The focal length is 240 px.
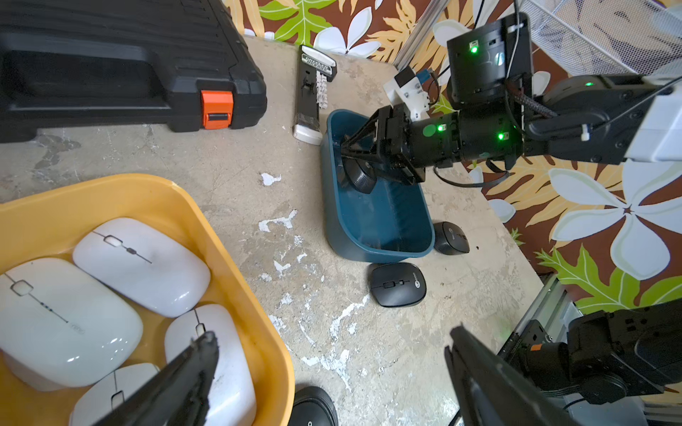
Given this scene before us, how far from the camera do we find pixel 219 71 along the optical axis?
300 mm

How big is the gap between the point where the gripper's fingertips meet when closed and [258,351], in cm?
18.0

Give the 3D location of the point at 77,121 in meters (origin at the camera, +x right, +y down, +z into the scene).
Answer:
(-0.266, -0.083, 0.243)

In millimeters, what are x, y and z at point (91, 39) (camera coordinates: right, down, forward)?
(-251, -161, 241)

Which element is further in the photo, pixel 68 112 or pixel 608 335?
pixel 608 335

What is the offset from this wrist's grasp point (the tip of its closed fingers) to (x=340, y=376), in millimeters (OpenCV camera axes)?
(2, 130, 180)

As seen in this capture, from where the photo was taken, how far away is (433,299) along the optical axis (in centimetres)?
39.2

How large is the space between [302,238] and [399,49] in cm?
73.3

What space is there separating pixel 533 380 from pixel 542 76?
593mm

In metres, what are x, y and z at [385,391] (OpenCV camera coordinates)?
(0.057, 0.208, 0.290)

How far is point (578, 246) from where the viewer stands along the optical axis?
560mm

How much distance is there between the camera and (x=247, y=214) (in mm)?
314

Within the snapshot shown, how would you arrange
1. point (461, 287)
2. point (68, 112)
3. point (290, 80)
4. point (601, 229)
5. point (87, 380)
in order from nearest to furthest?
point (87, 380) < point (68, 112) < point (461, 287) < point (290, 80) < point (601, 229)

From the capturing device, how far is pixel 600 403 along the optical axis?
315mm

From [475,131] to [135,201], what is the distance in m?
0.35

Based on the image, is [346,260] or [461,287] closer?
[346,260]

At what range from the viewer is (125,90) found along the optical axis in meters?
0.27

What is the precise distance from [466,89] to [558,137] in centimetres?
8.7

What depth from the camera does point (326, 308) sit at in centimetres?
30.4

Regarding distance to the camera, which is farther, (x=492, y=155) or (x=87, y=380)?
(x=492, y=155)

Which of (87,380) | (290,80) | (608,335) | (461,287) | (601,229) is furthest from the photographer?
(601,229)

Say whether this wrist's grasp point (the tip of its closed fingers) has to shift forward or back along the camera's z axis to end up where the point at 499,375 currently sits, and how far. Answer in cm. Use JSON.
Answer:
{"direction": "back", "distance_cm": 2.4}

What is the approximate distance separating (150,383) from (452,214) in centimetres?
55.3

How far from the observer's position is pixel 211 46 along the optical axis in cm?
31.5

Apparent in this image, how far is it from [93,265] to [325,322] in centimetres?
23.1

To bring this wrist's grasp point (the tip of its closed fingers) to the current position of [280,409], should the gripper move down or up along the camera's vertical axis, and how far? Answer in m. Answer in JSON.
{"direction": "down", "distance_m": 0.097}

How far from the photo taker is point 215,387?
0.650 ft
